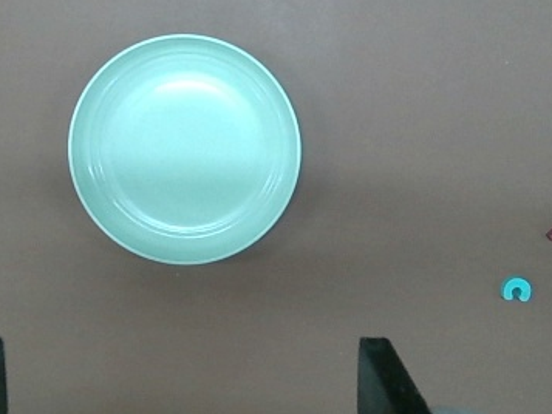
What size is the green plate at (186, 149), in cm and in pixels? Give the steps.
Physical size: about 19.7 cm
Edge pixels: (102, 67), (266, 231)
Apparent size = sqrt((266 - 102)^2 + (231 - 67)^2) = 232 px
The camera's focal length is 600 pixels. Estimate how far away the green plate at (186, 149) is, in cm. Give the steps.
Depth = focal length * physical size / apparent size = 600 * 19.7 / 232 = 50.9 cm
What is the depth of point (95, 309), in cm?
54.7
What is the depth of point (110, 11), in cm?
52.3
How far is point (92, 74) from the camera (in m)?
0.529
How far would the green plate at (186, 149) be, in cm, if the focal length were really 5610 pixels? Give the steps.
Depth = focal length * physical size / apparent size = 5610 * 19.7 / 232 = 476.4 cm
